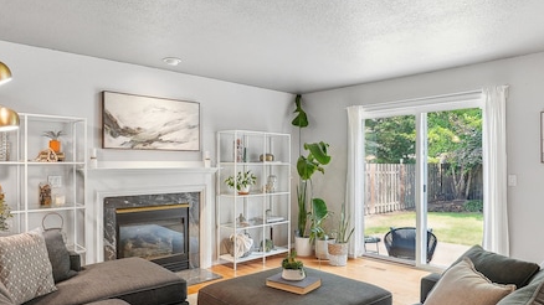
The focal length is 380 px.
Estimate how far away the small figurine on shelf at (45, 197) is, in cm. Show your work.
Edge pixels: (45, 183), (45, 207)
Real size ≈ 23.2 cm
Size in pixels = 207 - 183 = 24 px
Depth = focal length · real size / size in pixels = 380 · 23.2 / 24 = 367.3 cm
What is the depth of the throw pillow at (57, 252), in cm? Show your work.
Edge pixels: (54, 228), (66, 279)
Real size ≈ 37.1 cm
Size in pixels = √((66 - 54)² + (279 - 228)²) = 52 px
Depth = focal length · real size / size in pixels = 380 · 37.1 / 52 = 271.1 cm
